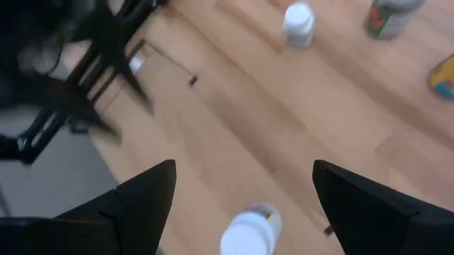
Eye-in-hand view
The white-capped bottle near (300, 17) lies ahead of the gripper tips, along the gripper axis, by 314 mm.
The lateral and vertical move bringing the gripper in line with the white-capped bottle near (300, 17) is 110 mm right and 95 mm up.
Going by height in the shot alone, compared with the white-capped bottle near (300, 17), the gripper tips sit lower.
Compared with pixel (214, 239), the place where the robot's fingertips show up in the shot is higher.
